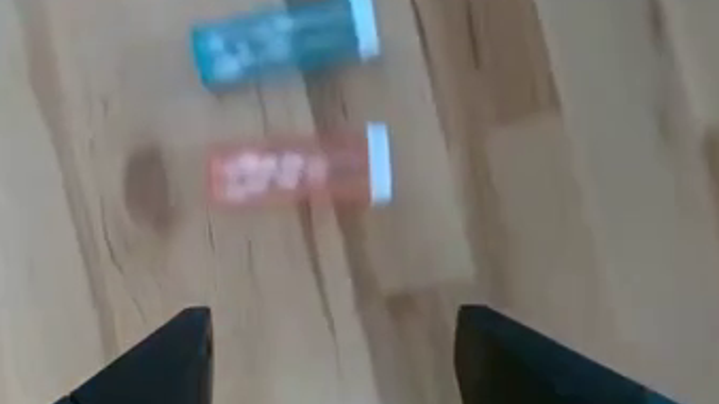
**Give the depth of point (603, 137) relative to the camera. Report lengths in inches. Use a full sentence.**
Relative to the camera, point (603, 137) sits at a depth of 10.2 in.

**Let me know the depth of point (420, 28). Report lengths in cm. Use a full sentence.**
In camera coordinates, point (420, 28) has a depth of 25.7 cm.

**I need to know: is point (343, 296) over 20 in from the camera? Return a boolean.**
False

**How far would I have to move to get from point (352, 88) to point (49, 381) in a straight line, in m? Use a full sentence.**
A straight line from point (352, 88) to point (49, 381) would be 0.156 m long.

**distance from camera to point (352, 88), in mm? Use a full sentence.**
In this image, the depth of point (352, 88) is roughly 255 mm.

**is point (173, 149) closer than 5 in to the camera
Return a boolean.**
False

